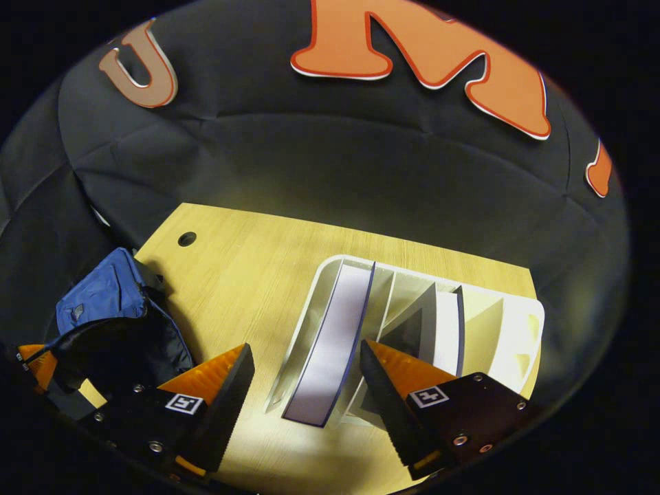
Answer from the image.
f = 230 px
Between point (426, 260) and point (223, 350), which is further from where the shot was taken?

point (426, 260)

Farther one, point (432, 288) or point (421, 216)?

point (421, 216)

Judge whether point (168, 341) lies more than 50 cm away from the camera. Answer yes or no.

No.

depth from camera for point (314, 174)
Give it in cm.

39.1

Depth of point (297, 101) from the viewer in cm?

25.2

